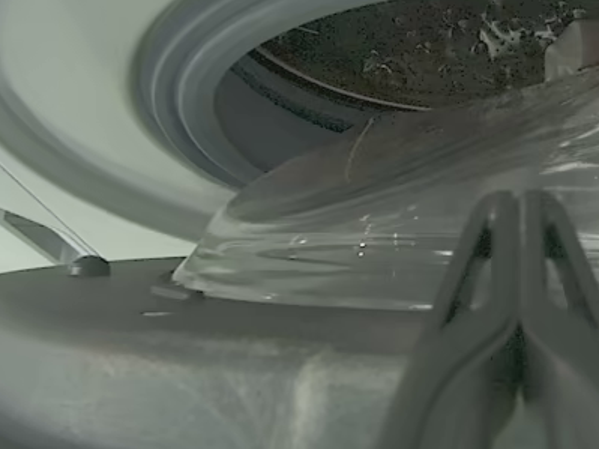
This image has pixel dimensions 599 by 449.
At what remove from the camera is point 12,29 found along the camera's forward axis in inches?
11.70

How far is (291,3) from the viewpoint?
249mm

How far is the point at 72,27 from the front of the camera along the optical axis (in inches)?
11.61

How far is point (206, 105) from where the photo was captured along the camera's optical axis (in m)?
0.337

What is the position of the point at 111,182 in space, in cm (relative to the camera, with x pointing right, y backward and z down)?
(-9.8, -44.5, -2.3)

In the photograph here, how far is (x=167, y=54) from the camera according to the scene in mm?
297

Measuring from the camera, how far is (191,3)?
10.48 inches

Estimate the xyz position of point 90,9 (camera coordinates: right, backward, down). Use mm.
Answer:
(-69, -281, -74)

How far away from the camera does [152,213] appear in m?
0.462

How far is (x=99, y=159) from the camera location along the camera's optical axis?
1.365 feet

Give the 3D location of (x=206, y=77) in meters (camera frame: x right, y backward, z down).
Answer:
(-0.034, -0.305, -0.057)

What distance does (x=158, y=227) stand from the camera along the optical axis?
18.30 inches
